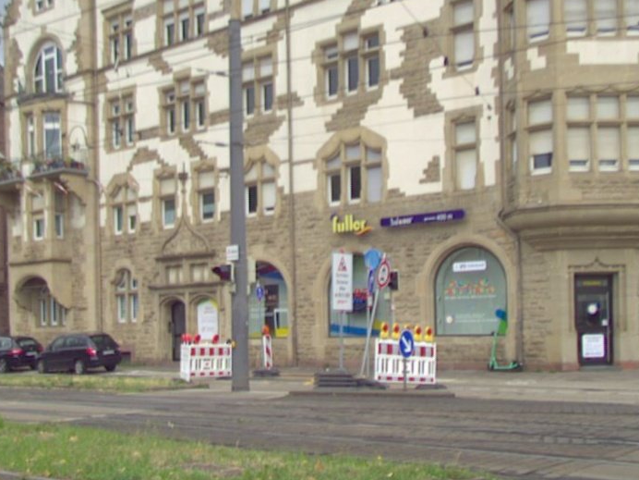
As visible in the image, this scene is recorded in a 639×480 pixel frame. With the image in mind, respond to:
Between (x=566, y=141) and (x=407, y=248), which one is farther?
(x=407, y=248)

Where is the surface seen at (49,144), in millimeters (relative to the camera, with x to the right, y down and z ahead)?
(-13525, -4634, 45581)

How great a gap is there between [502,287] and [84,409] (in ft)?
50.2

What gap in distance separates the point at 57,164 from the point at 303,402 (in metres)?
24.5

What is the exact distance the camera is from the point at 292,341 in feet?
107

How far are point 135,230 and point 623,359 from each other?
20095 millimetres

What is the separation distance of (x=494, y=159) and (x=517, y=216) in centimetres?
228

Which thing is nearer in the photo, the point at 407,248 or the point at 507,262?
the point at 507,262

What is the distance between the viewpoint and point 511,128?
92.0 ft

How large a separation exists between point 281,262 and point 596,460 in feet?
77.0

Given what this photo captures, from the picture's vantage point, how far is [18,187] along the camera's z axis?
4102 cm

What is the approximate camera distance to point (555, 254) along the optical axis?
27.2 metres

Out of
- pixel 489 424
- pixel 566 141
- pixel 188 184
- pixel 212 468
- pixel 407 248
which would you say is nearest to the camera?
pixel 212 468

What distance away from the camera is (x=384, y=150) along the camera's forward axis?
30.8 metres

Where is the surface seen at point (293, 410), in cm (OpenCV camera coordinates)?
(-49, 301, 1671)

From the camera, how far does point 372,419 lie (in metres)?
14.7

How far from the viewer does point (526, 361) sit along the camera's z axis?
27408 millimetres

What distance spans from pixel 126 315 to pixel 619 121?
69.4 ft

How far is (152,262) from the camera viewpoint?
37489 mm

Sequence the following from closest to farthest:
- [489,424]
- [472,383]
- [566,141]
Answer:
[489,424] < [472,383] < [566,141]

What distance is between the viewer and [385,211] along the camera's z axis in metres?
30.7

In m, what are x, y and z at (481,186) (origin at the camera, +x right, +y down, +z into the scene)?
(4.83, -1.53, 28.70)

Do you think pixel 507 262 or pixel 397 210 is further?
pixel 397 210
